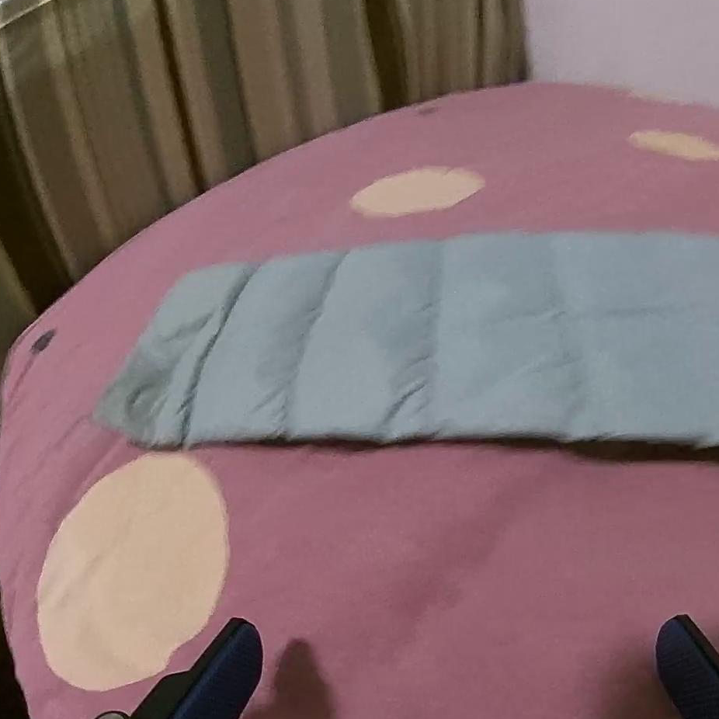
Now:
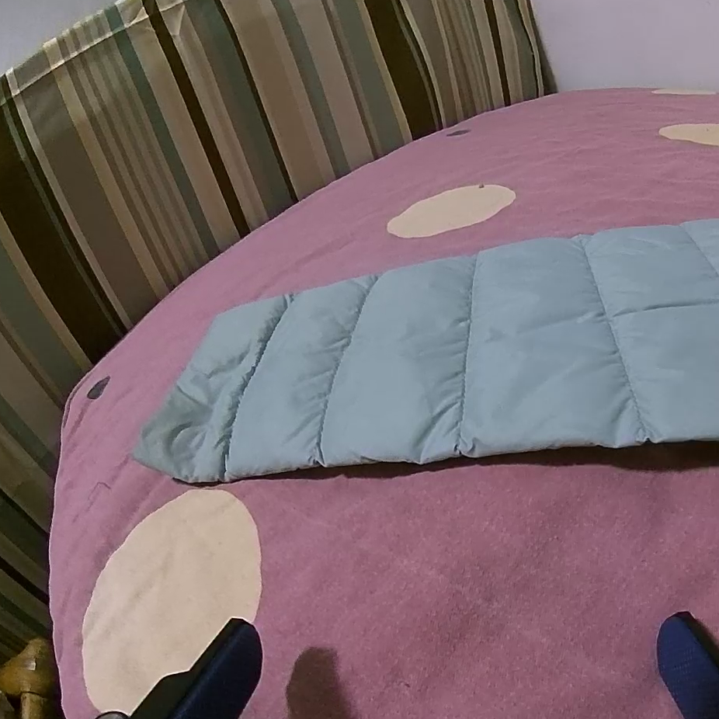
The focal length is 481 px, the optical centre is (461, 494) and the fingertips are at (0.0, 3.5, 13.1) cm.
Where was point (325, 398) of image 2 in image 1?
[293, 371]
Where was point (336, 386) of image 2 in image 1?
[304, 360]
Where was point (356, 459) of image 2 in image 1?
[321, 434]
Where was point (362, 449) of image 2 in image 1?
[329, 424]
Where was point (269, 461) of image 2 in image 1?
[233, 430]
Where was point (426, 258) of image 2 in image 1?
[391, 239]
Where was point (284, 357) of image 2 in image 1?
[250, 326]
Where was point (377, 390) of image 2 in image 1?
[344, 367]
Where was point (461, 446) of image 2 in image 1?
[426, 428]
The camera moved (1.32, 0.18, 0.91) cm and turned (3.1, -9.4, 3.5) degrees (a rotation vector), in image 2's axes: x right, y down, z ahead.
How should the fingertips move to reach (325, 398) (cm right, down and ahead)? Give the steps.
In image 1: (293, 371)
Lens distortion: too large to triangulate
Depth ≈ 17.5 cm
Right of the camera ≈ -5.2 cm
Down from the camera ≈ -3.6 cm
Offset = (right, down, depth) − fingertips = (-5.2, -3.6, 17.5) − (0.0, 3.5, 13.1) = (-5.2, -7.1, 4.4) cm
Between the fingers? no
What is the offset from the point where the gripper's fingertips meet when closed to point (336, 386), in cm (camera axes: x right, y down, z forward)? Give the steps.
In image 1: (304, 360)
Lens distortion: too large to triangulate
Depth ≈ 17.7 cm
Right of the camera ≈ -4.8 cm
Down from the camera ≈ -4.1 cm
Offset = (right, down, depth) − fingertips = (-4.8, -4.1, 17.7) − (0.0, 3.5, 13.1) = (-4.8, -7.6, 4.6) cm
Between the fingers? no
